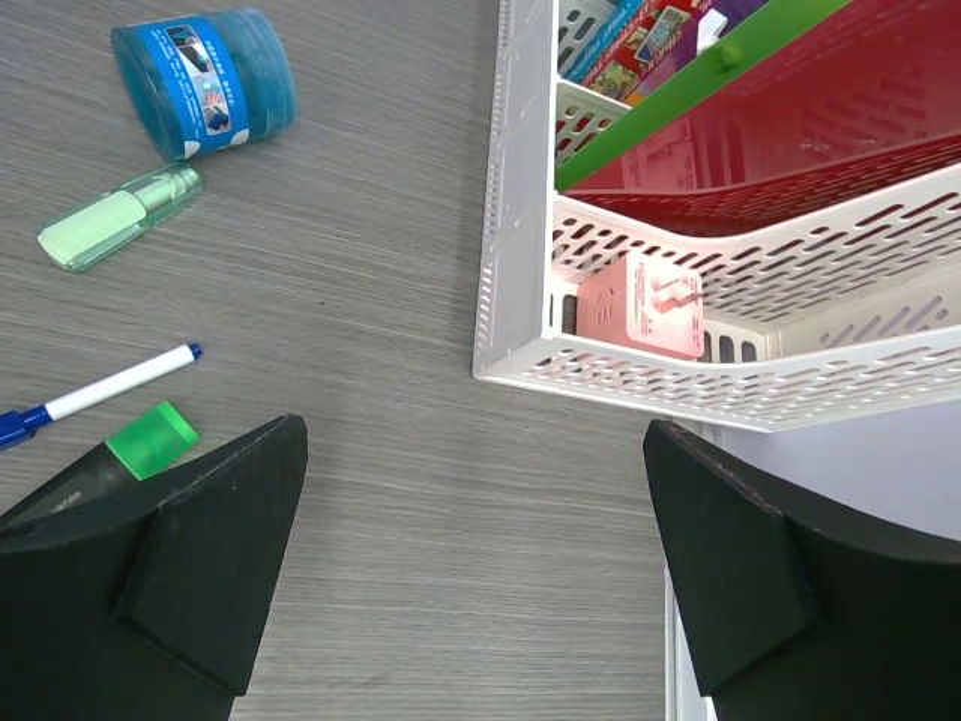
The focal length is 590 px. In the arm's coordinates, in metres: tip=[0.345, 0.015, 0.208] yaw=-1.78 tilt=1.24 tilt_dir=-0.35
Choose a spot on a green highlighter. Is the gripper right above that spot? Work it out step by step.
Green highlighter: pixel (141, 451)
Where the gripper would land: (341, 501)
Error right in the picture ~ -0.096 m
Error up in the picture ~ 0.016 m
Picture right, in the arm's axes = (cos(yaw), sin(yaw)) = (cos(-1.78), sin(-1.78)) = (-0.208, -0.978)
Picture up, in the arm's axes = (-sin(yaw), cos(yaw)) = (0.978, -0.208)
Move = error right * picture right + error up * picture up = -0.096 * (-0.208, -0.978) + 0.016 * (0.978, -0.208) = (0.036, 0.091) m
Target = tip + move = (0.345, 0.015) + (0.036, 0.091) = (0.381, 0.106) m
Distance to move = sqrt(0.036**2 + 0.091**2) = 0.098 m
Lined up (within 0.02 m)? 0.098 >= 0.02, so no
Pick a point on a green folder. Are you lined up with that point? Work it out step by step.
Green folder: pixel (783, 21)
Where the gripper would land: (341, 501)
Error right in the picture ~ 0.103 m
Error up in the picture ~ 0.149 m
Picture right, in the arm's axes = (cos(yaw), sin(yaw)) = (cos(-1.78), sin(-1.78)) = (-0.208, -0.978)
Picture up, in the arm's axes = (-sin(yaw), cos(yaw)) = (0.978, -0.208)
Move = error right * picture right + error up * picture up = 0.103 * (-0.208, -0.978) + 0.149 * (0.978, -0.208) = (0.124, -0.132) m
Target = tip + move = (0.345, 0.015) + (0.124, -0.132) = (0.469, -0.117) m
Distance to move = sqrt(0.124**2 + (-0.132)**2) = 0.181 m
Lined up (within 0.02 m)? 0.181 >= 0.02, so no
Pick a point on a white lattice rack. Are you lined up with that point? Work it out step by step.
White lattice rack: pixel (832, 307)
Where the gripper would land: (341, 501)
Error right in the picture ~ 0.325 m
Error up in the picture ~ 0.143 m
Picture right, in the arm's axes = (cos(yaw), sin(yaw)) = (cos(-1.78), sin(-1.78)) = (-0.208, -0.978)
Picture up, in the arm's axes = (-sin(yaw), cos(yaw)) = (0.978, -0.208)
Move = error right * picture right + error up * picture up = 0.325 * (-0.208, -0.978) + 0.143 * (0.978, -0.208) = (0.072, -0.348) m
Target = tip + move = (0.345, 0.015) + (0.072, -0.348) = (0.417, -0.333) m
Distance to move = sqrt(0.072**2 + (-0.348)**2) = 0.355 m
Lined up (within 0.02 m)? 0.355 >= 0.02, so no
